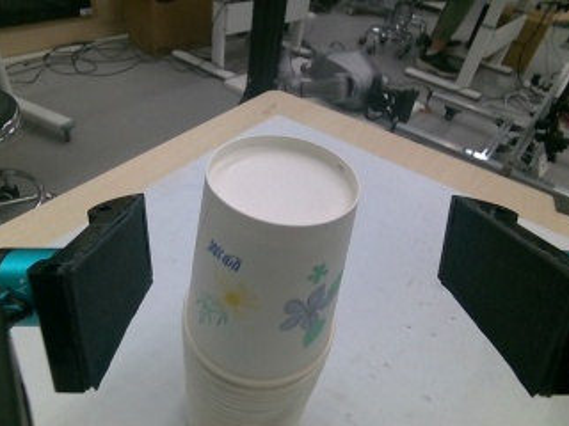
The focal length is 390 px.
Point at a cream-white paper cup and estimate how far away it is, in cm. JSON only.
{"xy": [281, 185], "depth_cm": 12.9}
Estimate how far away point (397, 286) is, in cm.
33.6
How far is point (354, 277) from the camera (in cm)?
33.8
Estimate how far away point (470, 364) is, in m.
0.29
